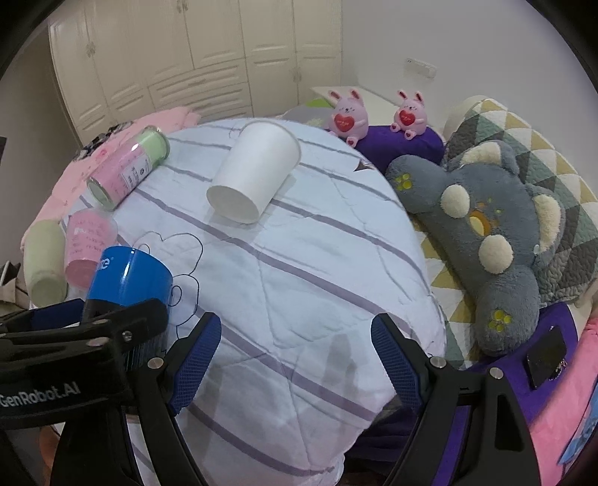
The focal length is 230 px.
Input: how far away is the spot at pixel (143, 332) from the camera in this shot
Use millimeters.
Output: about 82 mm
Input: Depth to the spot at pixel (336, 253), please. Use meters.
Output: about 0.186 m
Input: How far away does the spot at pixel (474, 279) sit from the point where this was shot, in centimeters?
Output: about 44.6 cm
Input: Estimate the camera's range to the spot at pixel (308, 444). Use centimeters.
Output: about 10.7 cm
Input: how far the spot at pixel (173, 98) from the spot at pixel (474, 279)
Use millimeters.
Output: about 2100 mm
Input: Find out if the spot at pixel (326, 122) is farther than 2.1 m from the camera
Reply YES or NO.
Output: NO
